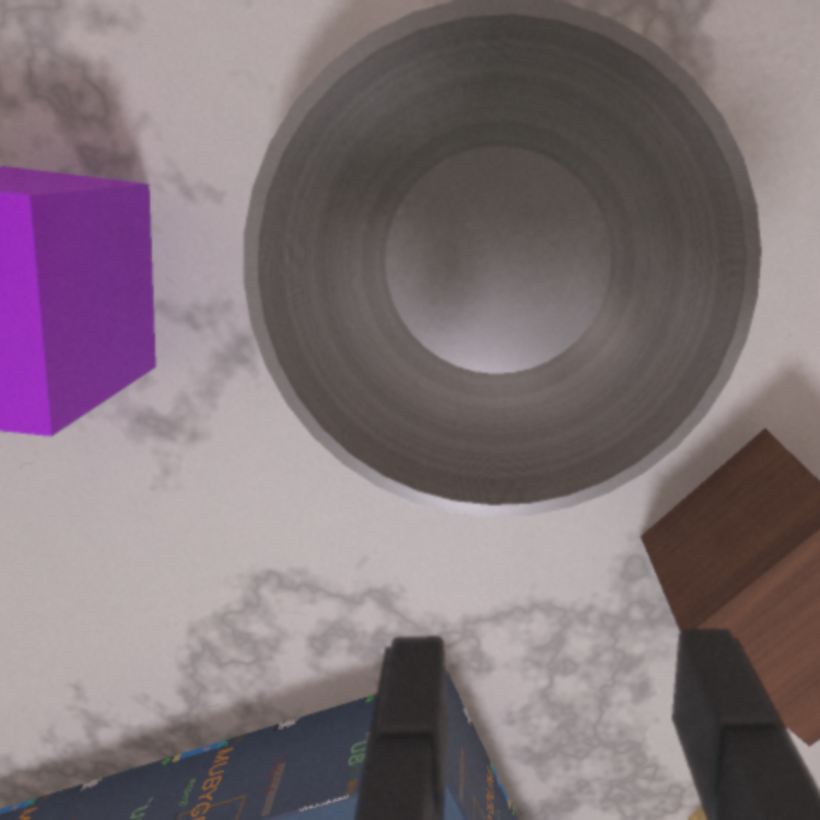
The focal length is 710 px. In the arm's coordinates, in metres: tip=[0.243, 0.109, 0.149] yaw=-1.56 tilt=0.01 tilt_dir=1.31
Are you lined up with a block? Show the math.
Block: at (796, 588)
Spot straight below the gripper: (527, 462)
Offset right in the image ≈ 0.058 m
Offset up in the image ≈ -0.022 m
Image right, in the arm's axes = (cos(yaw), sin(yaw)) = (cos(-1.56), sin(-1.56)) = (0.011, -1.000)
Image up, in the arm's axes = (-sin(yaw), cos(yaw)) = (1.000, 0.011)
Move = offset right · image right + offset up · image up = 0.058 · (0.011, -1.000) + (-0.022) · (1.000, 0.011) = (-0.021, -0.058) m
New position = tip + move = (0.243, 0.109) + (-0.021, -0.058) = (0.222, 0.051) m
Length of the move = √((-0.021)² + (-0.058)²) = 0.062 m
Lined up (within 0.02 m)? 0.062 ≥ 0.02, so no
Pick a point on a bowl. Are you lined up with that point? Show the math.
Bowl: at (501, 257)
Spot straight below the gripper: (527, 462)
Offset right in the image ≈ -0.005 m
Offset up in the image ≈ 0.046 m
Image right, in the arm's axes = (cos(yaw), sin(yaw)) = (cos(-1.56), sin(-1.56)) = (0.011, -1.000)
Image up, in the arm's axes = (-sin(yaw), cos(yaw)) = (1.000, 0.011)
Move = offset right · image right + offset up · image up = -0.005 · (0.011, -1.000) + 0.046 · (1.000, 0.011) = (0.046, 0.006) m
New position = tip + move = (0.243, 0.109) + (0.046, 0.006) = (0.289, 0.115) m
Length of the move = √(0.046² + 0.006²) = 0.046 m
Lined up (within 0.02 m)? 0.046 ≥ 0.02, so no
